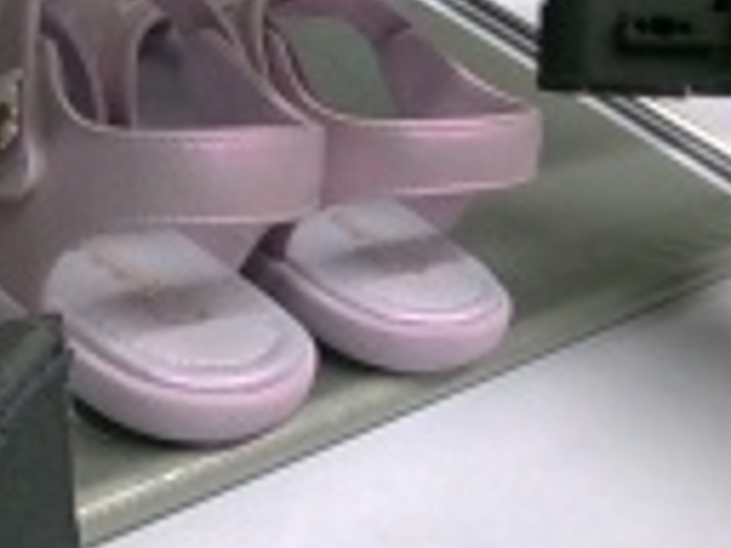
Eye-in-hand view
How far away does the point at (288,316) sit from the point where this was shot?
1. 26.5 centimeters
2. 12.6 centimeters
1
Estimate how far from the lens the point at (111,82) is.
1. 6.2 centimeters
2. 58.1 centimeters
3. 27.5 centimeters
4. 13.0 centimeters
3
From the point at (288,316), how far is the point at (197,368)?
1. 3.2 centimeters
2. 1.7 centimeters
1
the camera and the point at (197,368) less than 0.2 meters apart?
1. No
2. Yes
1
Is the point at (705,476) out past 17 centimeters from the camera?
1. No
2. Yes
2
